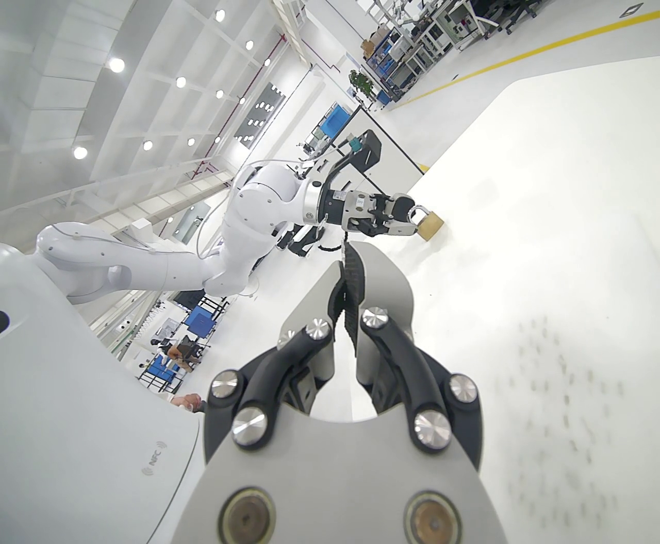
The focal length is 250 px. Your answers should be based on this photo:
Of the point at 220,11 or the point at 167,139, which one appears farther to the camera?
the point at 167,139

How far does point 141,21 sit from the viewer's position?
2.621 metres

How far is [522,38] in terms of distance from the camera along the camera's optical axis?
2.729 metres

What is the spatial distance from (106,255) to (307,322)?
0.500 metres

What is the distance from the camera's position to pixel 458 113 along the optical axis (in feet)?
9.451

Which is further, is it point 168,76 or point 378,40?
point 378,40

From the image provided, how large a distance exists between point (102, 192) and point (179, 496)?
219.06 inches

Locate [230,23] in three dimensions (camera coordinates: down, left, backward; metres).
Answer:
(-4.383, 1.880, -4.150)

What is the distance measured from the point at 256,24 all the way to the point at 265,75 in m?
1.123

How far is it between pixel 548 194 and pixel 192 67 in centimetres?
577.6

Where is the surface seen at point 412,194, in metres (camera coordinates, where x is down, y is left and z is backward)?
(-0.163, -0.198, -0.602)

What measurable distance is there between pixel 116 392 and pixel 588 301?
1.699 feet

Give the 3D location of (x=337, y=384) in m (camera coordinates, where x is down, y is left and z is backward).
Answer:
(0.839, -0.038, -1.647)

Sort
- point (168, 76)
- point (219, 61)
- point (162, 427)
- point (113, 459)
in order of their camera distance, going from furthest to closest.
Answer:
point (219, 61) > point (168, 76) > point (162, 427) > point (113, 459)

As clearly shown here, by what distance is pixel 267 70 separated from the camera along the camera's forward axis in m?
5.820

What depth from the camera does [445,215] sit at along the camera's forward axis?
1.422ft

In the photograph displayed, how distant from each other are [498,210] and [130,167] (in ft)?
19.186

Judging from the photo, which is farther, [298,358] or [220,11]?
[220,11]

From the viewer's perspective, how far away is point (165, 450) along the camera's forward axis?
0.944 feet

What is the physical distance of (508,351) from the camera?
0.701 ft

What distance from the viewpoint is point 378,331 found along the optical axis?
3.26 inches

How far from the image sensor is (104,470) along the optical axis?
0.232 m

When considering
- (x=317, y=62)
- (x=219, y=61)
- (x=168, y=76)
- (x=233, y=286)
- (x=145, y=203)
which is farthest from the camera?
(x=317, y=62)
